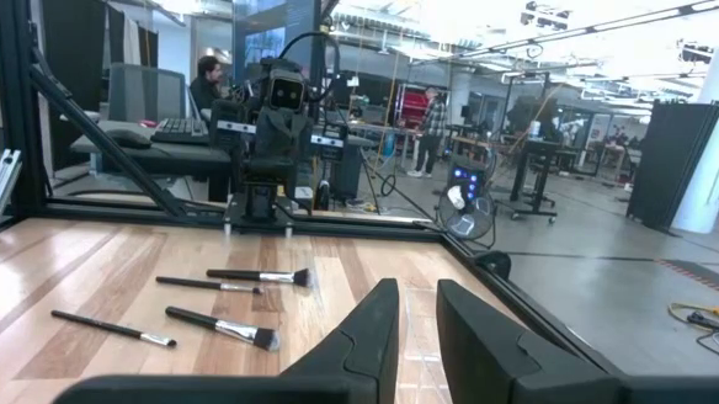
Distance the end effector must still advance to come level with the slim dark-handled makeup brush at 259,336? It's 0.251 m.
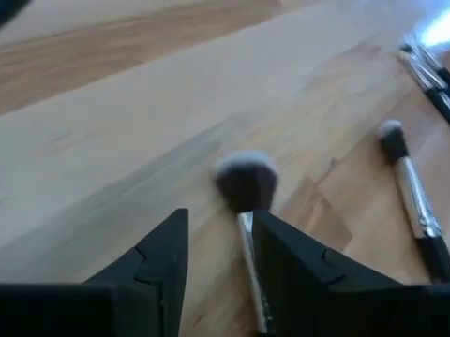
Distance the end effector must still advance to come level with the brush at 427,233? It's 0.050 m.
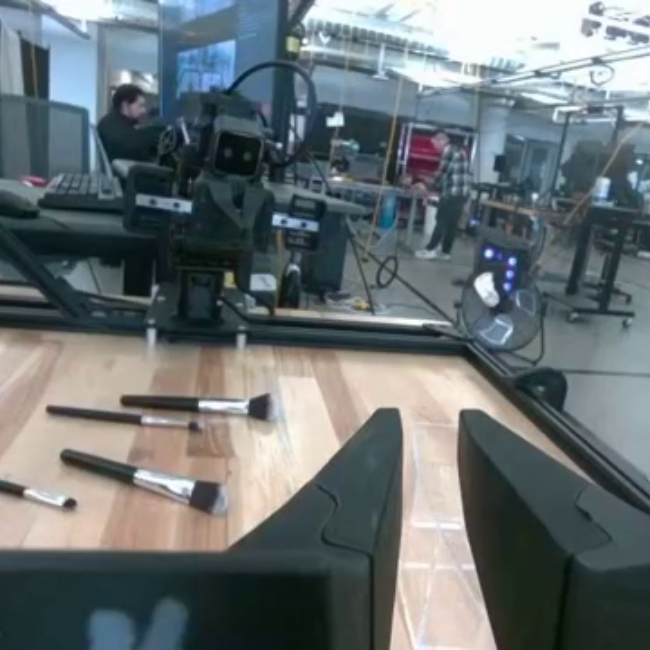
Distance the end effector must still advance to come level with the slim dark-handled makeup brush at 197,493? It's 0.251 m.
